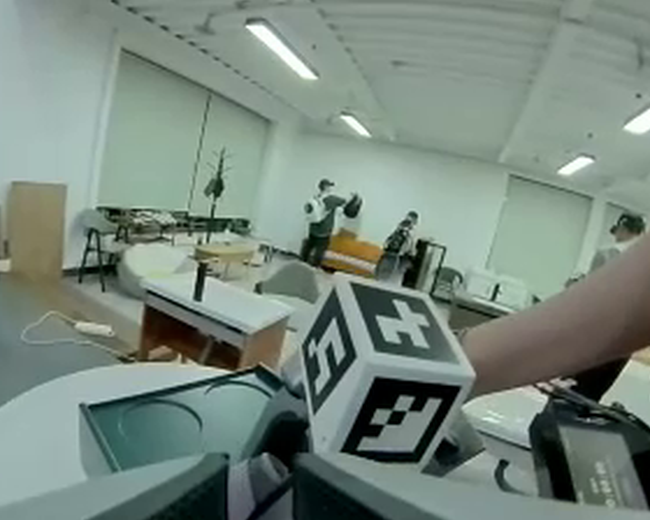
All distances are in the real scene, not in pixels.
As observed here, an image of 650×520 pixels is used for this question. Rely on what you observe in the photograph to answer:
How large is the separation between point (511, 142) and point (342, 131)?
238.2cm

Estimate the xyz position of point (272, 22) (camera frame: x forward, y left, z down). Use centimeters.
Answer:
(292.0, 41.2, -221.8)

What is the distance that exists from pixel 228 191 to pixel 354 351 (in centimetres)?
530.1

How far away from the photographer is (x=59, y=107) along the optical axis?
255.6 centimetres

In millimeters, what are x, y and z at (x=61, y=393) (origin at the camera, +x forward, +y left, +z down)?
(365, 346, 178)

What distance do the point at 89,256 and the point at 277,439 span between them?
145.97 inches

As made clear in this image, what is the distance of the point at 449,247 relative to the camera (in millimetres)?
5072

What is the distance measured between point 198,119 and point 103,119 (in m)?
1.588

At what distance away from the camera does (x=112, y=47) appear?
2892 millimetres

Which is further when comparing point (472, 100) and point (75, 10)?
point (472, 100)

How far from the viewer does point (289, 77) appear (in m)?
4.490

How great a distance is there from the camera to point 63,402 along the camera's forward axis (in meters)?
0.353

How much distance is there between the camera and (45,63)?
7.557 ft

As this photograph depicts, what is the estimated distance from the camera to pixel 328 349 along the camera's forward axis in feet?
0.598

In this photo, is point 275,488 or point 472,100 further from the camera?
point 472,100

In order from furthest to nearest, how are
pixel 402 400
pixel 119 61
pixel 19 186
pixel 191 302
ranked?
1. pixel 119 61
2. pixel 19 186
3. pixel 191 302
4. pixel 402 400

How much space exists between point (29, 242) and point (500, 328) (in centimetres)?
359.0

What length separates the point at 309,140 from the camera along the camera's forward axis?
5.265 metres

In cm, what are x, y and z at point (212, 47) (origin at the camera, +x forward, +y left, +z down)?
(382.1, 128.7, -263.8)

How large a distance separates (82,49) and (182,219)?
7.968 feet

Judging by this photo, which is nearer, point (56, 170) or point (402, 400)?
point (402, 400)

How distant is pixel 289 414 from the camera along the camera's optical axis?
0.802 feet

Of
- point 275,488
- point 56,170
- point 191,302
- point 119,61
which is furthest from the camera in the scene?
point 119,61
